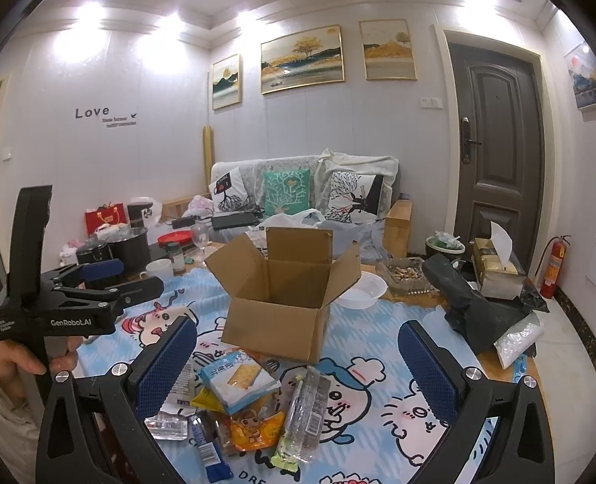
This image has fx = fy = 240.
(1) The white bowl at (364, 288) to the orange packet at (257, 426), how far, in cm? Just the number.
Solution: 41.4
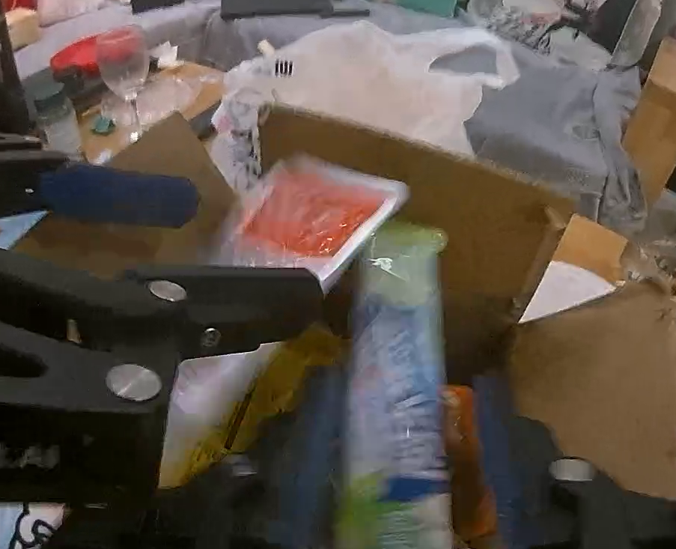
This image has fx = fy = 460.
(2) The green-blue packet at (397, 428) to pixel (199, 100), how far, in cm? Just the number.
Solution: 56.0
